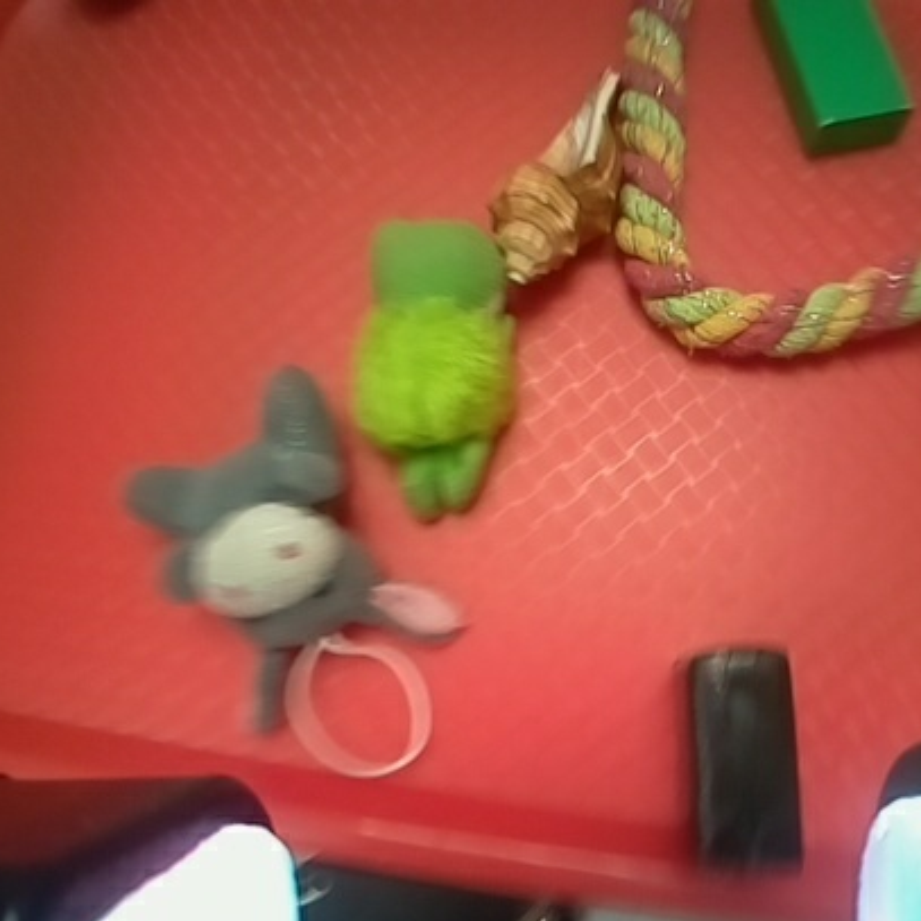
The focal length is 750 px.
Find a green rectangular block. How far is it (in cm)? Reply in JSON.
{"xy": [829, 46], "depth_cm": 21.4}
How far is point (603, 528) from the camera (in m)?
0.204
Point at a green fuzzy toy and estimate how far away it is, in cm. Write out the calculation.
Pixel: (435, 345)
Edges: (435, 222), (435, 517)
Size in the image = 517 − 222 = 295 px
Actual size ≈ 7.5 cm
Depth = focal length × actual size ÷ size in the image = 750 × 7.5 ÷ 295 = 19.1 cm
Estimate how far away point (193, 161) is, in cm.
23.3
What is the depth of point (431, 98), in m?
0.230
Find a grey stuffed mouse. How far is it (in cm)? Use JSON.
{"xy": [270, 564], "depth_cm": 17.2}
